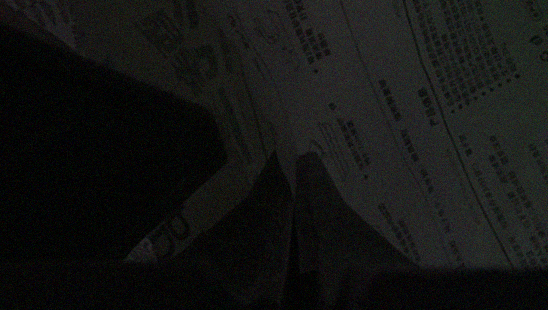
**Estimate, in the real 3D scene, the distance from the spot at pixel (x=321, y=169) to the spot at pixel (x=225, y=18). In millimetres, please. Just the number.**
61

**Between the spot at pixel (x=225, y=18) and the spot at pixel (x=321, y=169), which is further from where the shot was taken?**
spot at pixel (x=225, y=18)

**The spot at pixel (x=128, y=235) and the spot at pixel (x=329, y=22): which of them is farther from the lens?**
spot at pixel (x=329, y=22)

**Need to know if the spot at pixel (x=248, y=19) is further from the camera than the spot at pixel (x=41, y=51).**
Yes.

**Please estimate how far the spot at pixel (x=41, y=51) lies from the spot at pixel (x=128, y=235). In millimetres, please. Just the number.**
36

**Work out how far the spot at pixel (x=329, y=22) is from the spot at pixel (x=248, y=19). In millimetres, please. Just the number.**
28

